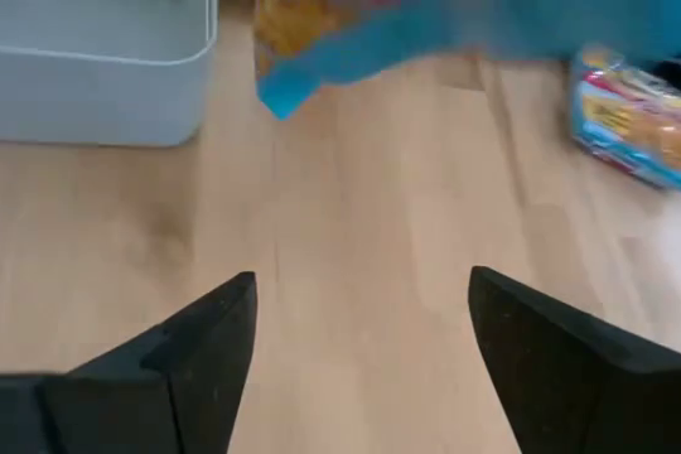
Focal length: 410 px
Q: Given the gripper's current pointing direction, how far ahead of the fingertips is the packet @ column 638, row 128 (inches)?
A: ~10.0 inches
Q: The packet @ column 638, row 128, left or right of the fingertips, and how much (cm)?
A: right by 25.6 centimeters
